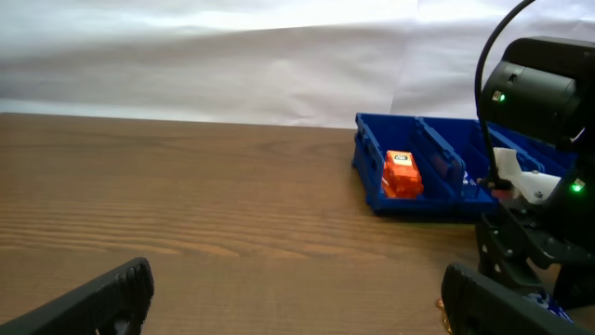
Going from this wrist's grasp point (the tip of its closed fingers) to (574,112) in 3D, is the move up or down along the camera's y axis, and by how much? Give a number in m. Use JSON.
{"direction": "up", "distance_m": 0.071}

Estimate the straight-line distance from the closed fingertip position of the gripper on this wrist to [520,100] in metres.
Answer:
0.21

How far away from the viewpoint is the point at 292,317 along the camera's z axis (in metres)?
0.27

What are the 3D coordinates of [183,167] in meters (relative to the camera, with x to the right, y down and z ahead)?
(-0.171, -0.002, 0.480)

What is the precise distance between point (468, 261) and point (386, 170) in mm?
144

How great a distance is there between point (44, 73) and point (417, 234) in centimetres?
72.8

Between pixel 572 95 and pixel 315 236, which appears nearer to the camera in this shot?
pixel 572 95

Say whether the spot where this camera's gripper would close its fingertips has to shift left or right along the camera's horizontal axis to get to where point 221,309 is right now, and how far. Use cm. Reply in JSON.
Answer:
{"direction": "left", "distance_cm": 6.3}

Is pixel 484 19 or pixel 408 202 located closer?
pixel 408 202

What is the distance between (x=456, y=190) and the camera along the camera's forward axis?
14.66 inches

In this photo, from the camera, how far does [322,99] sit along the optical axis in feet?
1.99

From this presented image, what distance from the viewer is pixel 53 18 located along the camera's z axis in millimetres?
537

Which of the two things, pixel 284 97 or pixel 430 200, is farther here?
pixel 284 97

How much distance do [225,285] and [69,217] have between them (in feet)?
0.74

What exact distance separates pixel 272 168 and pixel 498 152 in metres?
0.30

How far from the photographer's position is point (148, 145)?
0.53 meters

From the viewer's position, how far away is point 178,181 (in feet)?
1.46

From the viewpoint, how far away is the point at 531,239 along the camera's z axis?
0.709ft

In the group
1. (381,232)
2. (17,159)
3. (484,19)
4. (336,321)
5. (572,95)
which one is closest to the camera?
(572,95)

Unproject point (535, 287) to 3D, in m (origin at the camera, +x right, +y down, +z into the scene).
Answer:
(0.175, 0.085, 0.214)

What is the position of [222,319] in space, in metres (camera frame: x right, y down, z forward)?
(-0.060, 0.134, 0.265)

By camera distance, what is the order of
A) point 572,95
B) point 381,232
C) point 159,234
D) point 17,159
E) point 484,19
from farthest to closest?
1. point 484,19
2. point 17,159
3. point 381,232
4. point 159,234
5. point 572,95

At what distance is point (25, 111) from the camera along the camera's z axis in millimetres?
626

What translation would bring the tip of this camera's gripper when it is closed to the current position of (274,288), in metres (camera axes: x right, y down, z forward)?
(-0.016, 0.083, 0.199)

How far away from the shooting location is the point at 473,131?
483mm

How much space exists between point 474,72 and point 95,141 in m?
0.72

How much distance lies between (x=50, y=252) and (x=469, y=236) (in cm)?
48.3
